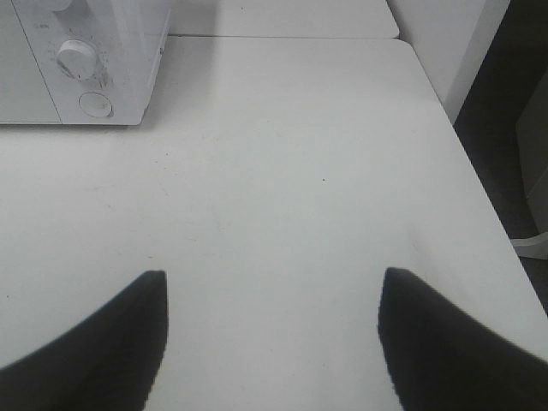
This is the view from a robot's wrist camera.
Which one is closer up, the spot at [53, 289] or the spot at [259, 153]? the spot at [53, 289]
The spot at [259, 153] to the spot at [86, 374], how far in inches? 18.0 in
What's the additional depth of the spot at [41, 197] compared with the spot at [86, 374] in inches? 15.3 in
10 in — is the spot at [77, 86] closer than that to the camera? nope
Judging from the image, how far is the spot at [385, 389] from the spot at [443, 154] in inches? 12.0 in
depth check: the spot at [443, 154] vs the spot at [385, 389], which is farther the spot at [443, 154]
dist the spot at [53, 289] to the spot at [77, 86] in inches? 8.8 in
